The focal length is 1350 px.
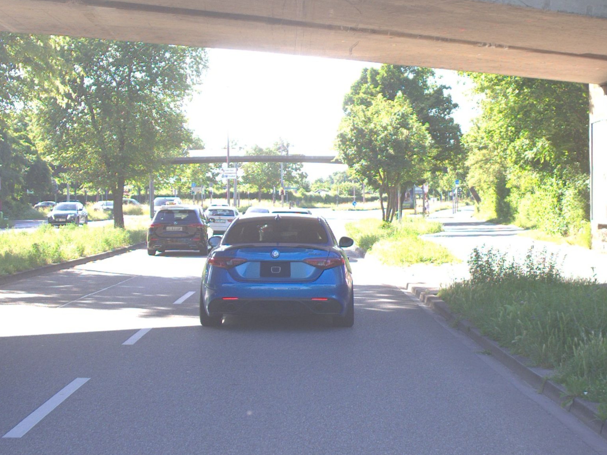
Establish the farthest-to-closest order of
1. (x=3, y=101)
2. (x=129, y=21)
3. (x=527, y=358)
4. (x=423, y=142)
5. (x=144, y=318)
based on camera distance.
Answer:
1. (x=423, y=142)
2. (x=3, y=101)
3. (x=129, y=21)
4. (x=144, y=318)
5. (x=527, y=358)

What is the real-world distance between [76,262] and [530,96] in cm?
1587

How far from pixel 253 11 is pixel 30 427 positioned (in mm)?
13467

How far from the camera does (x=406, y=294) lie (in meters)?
23.2

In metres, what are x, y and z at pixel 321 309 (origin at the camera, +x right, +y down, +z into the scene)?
(0.20, 0.93, 15.44)

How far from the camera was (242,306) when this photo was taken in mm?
15371

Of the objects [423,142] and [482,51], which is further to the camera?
[423,142]

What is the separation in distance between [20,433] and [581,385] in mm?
3973

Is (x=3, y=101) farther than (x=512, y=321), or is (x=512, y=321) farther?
(x=3, y=101)

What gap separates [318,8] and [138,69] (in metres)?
32.1

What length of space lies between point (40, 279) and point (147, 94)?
2645cm

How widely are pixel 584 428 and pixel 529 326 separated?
379 cm

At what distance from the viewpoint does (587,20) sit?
23151 millimetres

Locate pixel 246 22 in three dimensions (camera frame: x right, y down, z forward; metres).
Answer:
(-0.97, -3.46, 23.00)

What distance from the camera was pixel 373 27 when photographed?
936 inches

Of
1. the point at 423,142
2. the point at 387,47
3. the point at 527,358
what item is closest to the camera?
the point at 527,358

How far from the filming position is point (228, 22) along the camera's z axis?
22990 mm

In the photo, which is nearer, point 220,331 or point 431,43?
point 220,331

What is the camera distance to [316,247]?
15.6 meters

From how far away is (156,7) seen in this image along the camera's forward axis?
21.5 m

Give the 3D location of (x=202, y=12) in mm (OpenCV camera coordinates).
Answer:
(-1649, -3495, 22138)

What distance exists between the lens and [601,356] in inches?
414

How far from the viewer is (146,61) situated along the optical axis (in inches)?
2099
